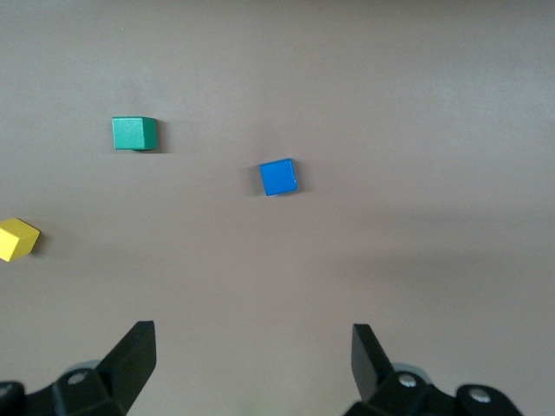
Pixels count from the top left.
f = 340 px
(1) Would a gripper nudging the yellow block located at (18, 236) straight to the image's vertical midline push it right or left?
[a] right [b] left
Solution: a
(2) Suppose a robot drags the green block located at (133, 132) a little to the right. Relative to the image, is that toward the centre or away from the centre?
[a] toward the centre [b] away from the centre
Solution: a
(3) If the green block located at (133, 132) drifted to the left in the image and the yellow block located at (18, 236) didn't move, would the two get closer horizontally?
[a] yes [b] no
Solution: a
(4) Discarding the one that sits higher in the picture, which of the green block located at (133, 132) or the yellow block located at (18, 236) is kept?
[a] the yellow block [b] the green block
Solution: a
